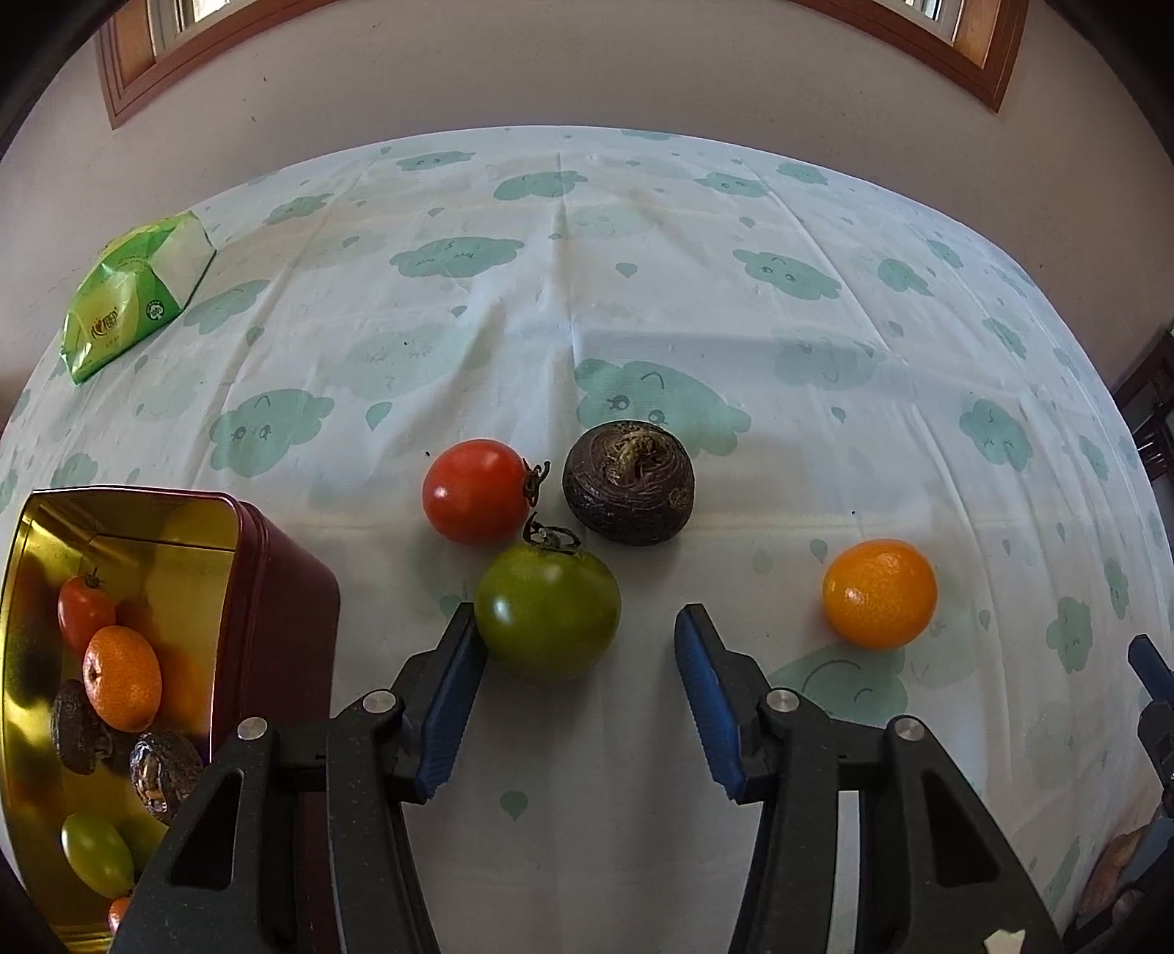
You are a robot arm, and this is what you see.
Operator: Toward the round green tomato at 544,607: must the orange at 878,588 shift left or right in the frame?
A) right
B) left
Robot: B
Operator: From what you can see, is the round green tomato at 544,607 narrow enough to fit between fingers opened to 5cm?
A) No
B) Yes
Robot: B
